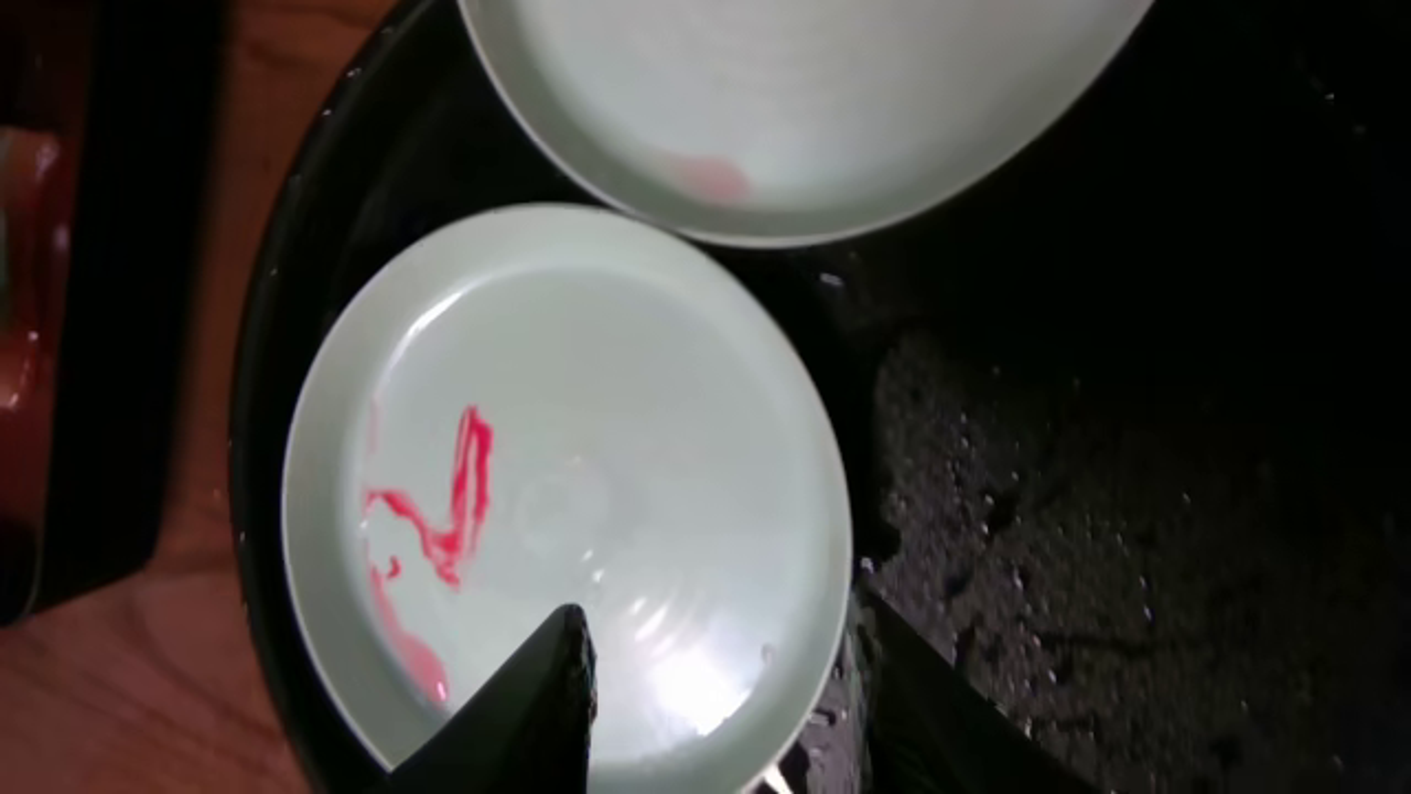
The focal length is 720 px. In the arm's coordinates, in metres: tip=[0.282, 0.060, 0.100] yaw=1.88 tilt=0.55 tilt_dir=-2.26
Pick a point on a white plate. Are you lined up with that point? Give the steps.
White plate: pixel (561, 398)
Where the gripper would land: (819, 535)
Offset right in the picture ≈ -0.080 m
Offset up in the picture ≈ 0.036 m
Picture right, in the arm's axes = (cos(yaw), sin(yaw)) = (cos(1.88), sin(1.88)) = (-0.304, 0.953)
Picture up, in the arm's axes = (-sin(yaw), cos(yaw)) = (-0.953, -0.304)
Move = offset right · picture right + offset up · picture up = -0.080 · (-0.304, 0.953) + 0.036 · (-0.953, -0.304) = (-0.010, -0.087) m
Goal = tip + move = (0.282, 0.060) + (-0.010, -0.087) = (0.272, -0.027) m
Length of the move = √((-0.010)² + (-0.087)²) = 0.088 m
Lined up (within 0.02 m)? 0.088 ≥ 0.02, so no
